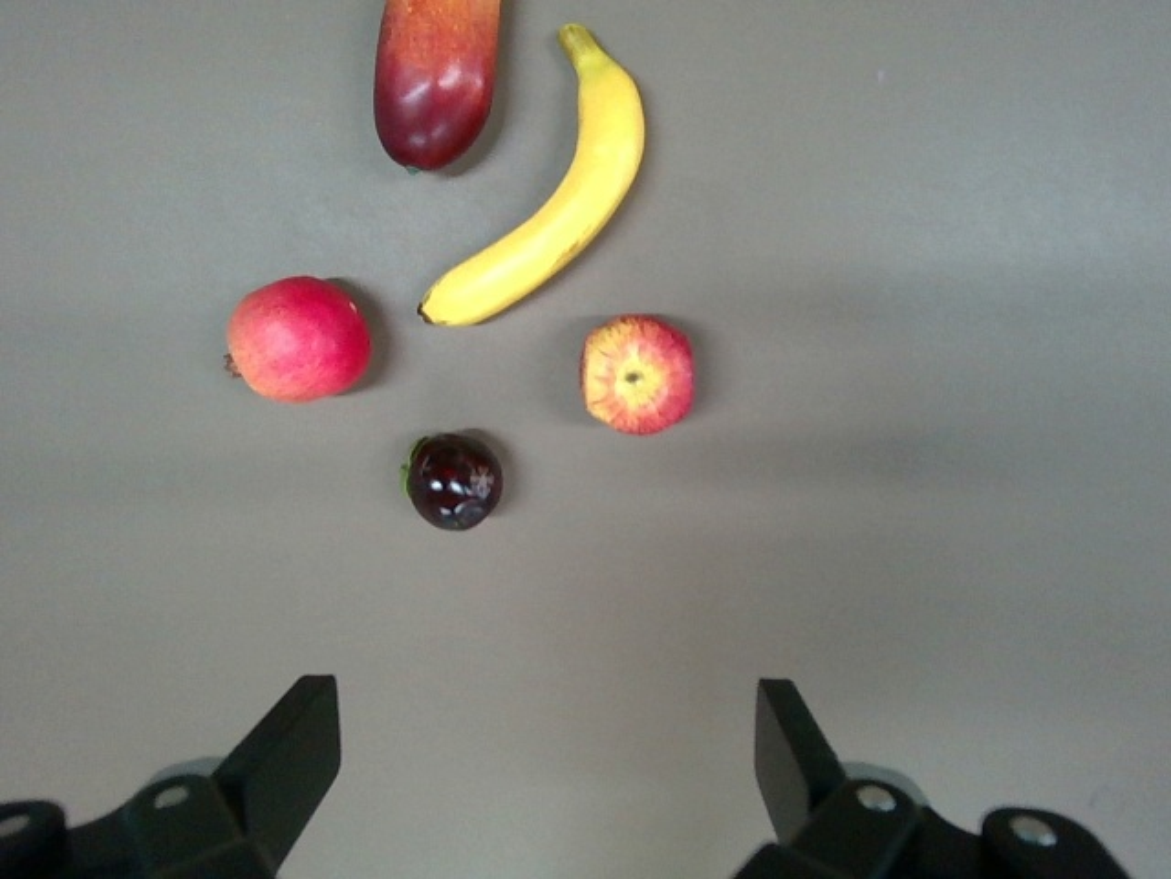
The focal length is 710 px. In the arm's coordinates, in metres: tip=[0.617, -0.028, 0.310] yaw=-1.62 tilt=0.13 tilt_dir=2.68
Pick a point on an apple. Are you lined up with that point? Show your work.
Apple: pixel (635, 358)
Spot straight below the gripper: (600, 442)
Error right in the picture ≈ 0.023 m
Error up in the picture ≈ 0.061 m
Picture right, in the arm's axes = (cos(yaw), sin(yaw)) = (cos(-1.62), sin(-1.62)) = (-0.049, -0.999)
Picture up, in the arm's axes = (-sin(yaw), cos(yaw)) = (0.999, -0.049)
Move = error right * picture right + error up * picture up = 0.023 * (-0.049, -0.999) + 0.061 * (0.999, -0.049) = (0.060, -0.026) m
New position = tip + move = (0.617, -0.028) + (0.060, -0.026) = (0.677, -0.054) m
Length of the move = sqrt(0.060^2 + (-0.026)^2) = 0.065 m
Lined up (within 0.02 m)? 0.065 >= 0.02, so no
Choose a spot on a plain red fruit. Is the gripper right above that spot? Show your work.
Plain red fruit: pixel (299, 334)
Spot straight below the gripper: (600, 442)
Error right in the picture ≈ -0.165 m
Error up in the picture ≈ 0.078 m
Picture right, in the arm's axes = (cos(yaw), sin(yaw)) = (cos(-1.62), sin(-1.62)) = (-0.049, -0.999)
Picture up, in the arm's axes = (-sin(yaw), cos(yaw)) = (0.999, -0.049)
Move = error right * picture right + error up * picture up = -0.165 * (-0.049, -0.999) + 0.078 * (0.999, -0.049) = (0.086, 0.161) m
New position = tip + move = (0.617, -0.028) + (0.086, 0.161) = (0.703, 0.133) m
Length of the move = sqrt(0.086^2 + 0.161^2) = 0.183 m
Lined up (within 0.02 m)? 0.183 >= 0.02, so no
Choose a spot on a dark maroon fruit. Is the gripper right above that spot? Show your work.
Dark maroon fruit: pixel (452, 480)
Spot straight below the gripper: (600, 442)
Error right in the picture ≈ -0.088 m
Error up in the picture ≈ -0.012 m
Picture right, in the arm's axes = (cos(yaw), sin(yaw)) = (cos(-1.62), sin(-1.62)) = (-0.049, -0.999)
Picture up, in the arm's axes = (-sin(yaw), cos(yaw)) = (0.999, -0.049)
Move = error right * picture right + error up * picture up = -0.088 * (-0.049, -0.999) + (-0.012) * (0.999, -0.049) = (-0.008, 0.088) m
New position = tip + move = (0.617, -0.028) + (-0.008, 0.088) = (0.609, 0.060) m
Length of the move = sqrt((-0.008)^2 + 0.088^2) = 0.088 m
Lined up (within 0.02 m)? 0.088 >= 0.02, so no
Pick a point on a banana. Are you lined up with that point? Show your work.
Banana: pixel (538, 248)
Spot straight below the gripper: (600, 442)
Error right in the picture ≈ -0.031 m
Error up in the picture ≈ 0.124 m
Picture right, in the arm's axes = (cos(yaw), sin(yaw)) = (cos(-1.62), sin(-1.62)) = (-0.049, -0.999)
Picture up, in the arm's axes = (-sin(yaw), cos(yaw)) = (0.999, -0.049)
Move = error right * picture right + error up * picture up = -0.031 * (-0.049, -0.999) + 0.124 * (0.999, -0.049) = (0.125, 0.025) m
New position = tip + move = (0.617, -0.028) + (0.125, 0.025) = (0.742, -0.003) m
Length of the move = sqrt(0.125^2 + 0.025^2) = 0.127 m
Lined up (within 0.02 m)? 0.127 >= 0.02, so no
